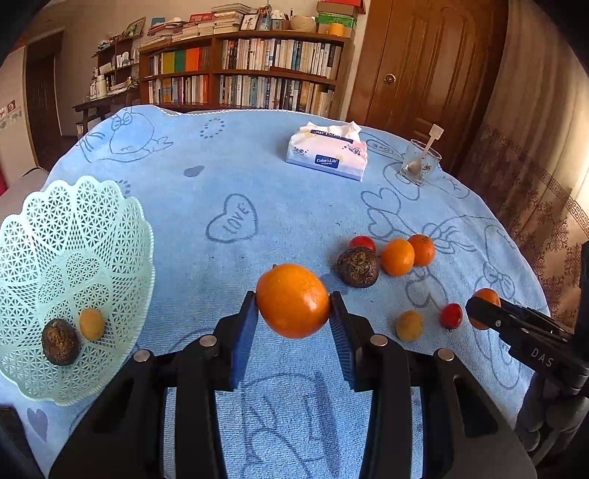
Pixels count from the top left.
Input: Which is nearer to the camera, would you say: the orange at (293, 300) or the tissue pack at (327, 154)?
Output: the orange
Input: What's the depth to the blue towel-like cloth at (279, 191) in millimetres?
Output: approx. 298 millimetres
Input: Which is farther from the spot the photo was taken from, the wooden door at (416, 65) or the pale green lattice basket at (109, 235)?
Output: the wooden door
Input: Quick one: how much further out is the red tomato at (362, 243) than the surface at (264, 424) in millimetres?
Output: approx. 110 millimetres
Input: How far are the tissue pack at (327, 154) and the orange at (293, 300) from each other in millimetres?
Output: approx. 282 millimetres
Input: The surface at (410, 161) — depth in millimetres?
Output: approx. 383 millimetres
